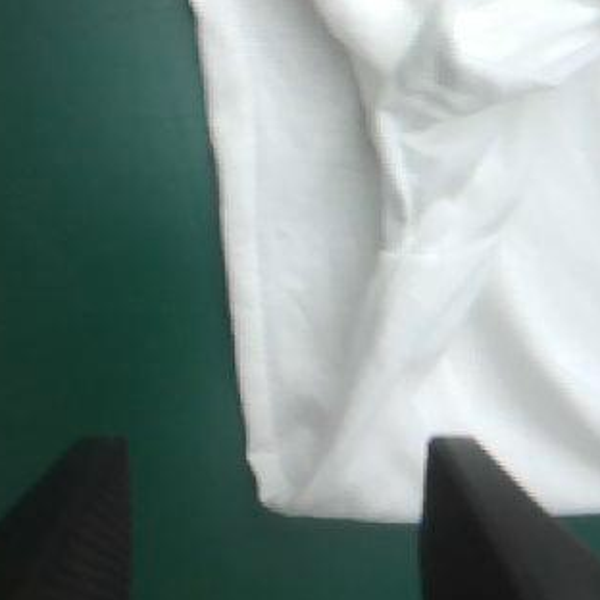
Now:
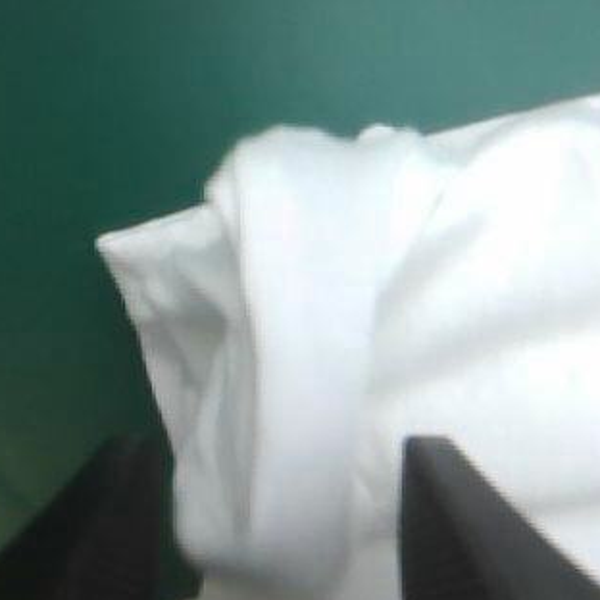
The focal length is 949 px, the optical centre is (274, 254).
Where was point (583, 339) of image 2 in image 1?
out of view
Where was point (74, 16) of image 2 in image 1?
out of view
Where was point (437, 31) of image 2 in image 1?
out of view
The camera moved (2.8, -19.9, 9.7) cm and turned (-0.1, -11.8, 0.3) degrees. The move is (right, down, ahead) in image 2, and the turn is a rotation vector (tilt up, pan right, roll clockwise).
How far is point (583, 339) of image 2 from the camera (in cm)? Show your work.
Same point in image 1: out of view, so can't triangulate
Depth ≈ 15.0 cm
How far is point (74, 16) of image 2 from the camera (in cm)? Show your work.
Same point in image 1: out of view, so can't triangulate
Depth ≈ 17.3 cm
